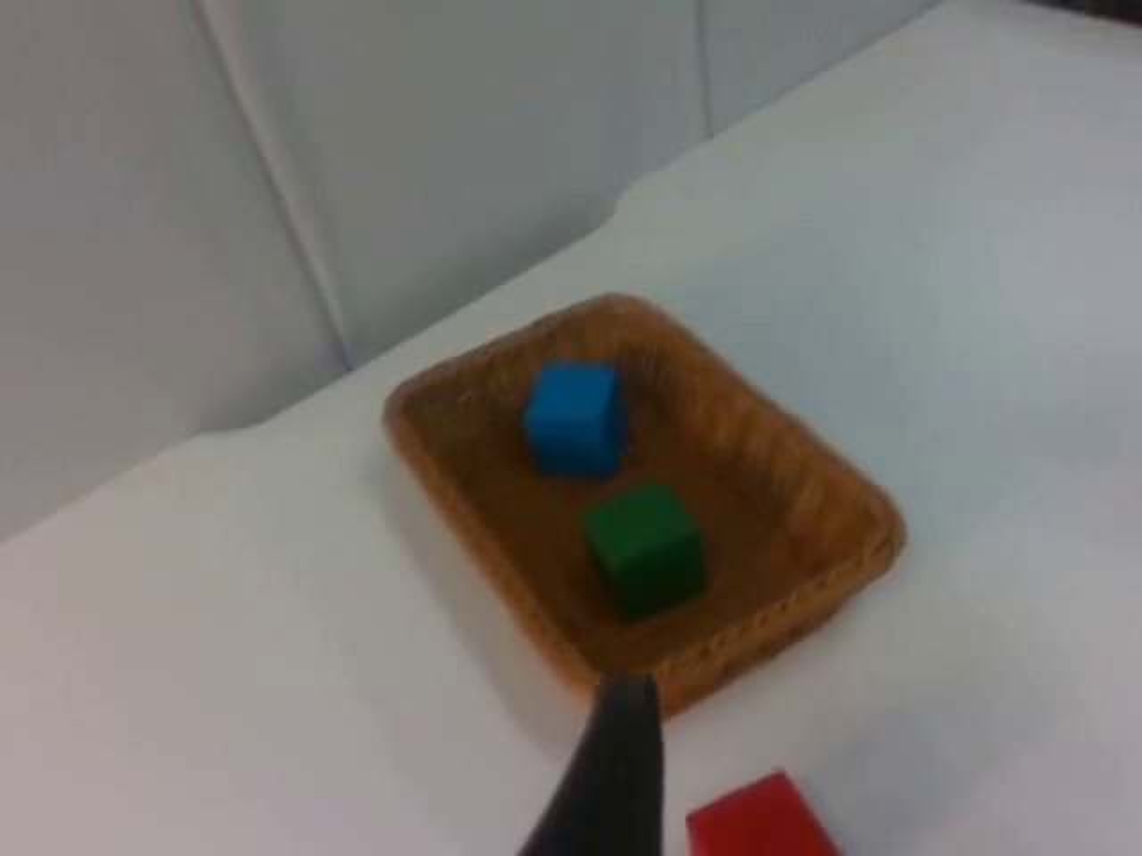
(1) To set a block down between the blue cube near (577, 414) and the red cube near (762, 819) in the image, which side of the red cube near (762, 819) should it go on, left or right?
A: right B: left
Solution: B
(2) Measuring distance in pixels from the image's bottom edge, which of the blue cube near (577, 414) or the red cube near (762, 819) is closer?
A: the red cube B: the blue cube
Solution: A
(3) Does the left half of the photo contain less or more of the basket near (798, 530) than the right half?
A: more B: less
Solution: B
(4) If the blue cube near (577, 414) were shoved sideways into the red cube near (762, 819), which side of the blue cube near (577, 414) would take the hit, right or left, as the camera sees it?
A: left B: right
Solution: B
